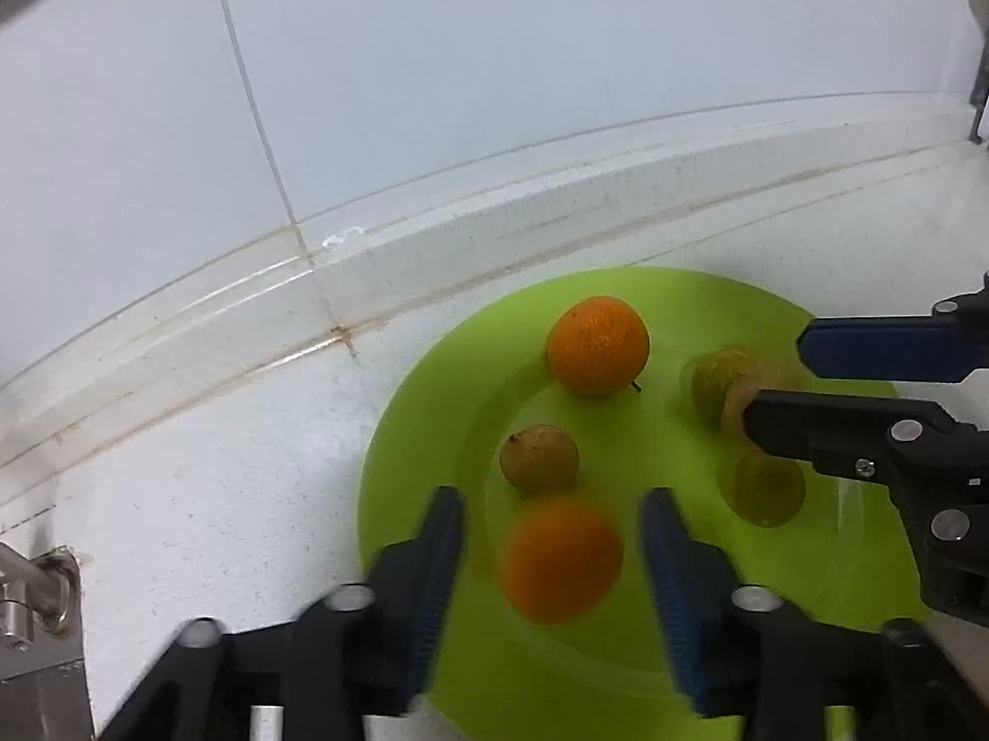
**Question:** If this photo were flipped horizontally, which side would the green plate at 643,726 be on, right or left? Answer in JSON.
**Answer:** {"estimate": "left"}

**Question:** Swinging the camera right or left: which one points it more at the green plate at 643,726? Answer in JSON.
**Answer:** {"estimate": "right"}

